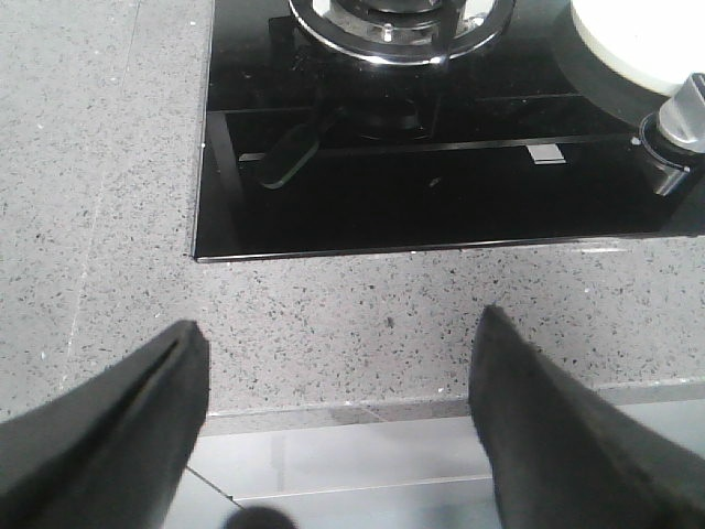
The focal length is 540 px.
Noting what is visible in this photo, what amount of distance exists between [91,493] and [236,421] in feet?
0.68

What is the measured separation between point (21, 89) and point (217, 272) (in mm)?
208

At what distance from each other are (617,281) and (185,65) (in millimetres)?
319

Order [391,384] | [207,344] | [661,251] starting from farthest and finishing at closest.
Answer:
[661,251], [391,384], [207,344]

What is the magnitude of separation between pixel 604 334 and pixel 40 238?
319 millimetres

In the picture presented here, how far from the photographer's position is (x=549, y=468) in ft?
0.28

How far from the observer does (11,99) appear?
371 mm

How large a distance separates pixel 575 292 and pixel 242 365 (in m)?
0.18

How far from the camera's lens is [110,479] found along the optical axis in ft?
0.24

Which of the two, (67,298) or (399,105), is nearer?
(67,298)

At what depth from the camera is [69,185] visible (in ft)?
1.10

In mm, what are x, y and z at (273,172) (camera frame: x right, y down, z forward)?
(-50, -42, 339)

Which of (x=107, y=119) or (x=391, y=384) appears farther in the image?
(x=107, y=119)

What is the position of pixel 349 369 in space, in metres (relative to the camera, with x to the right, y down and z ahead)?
(-0.002, 0.067, 0.277)

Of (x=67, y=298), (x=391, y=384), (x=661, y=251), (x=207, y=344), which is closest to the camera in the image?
(x=207, y=344)

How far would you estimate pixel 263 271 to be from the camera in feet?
1.00

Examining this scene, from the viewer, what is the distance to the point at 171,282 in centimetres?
30.1

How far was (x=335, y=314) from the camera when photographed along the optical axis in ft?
0.96

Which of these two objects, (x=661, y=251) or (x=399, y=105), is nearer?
(x=661, y=251)

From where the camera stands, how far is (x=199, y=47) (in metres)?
0.40

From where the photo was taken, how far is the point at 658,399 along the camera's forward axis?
283mm

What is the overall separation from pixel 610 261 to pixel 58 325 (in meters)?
0.31

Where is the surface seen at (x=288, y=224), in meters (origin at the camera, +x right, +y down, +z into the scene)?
(-0.039, -0.009, 0.319)
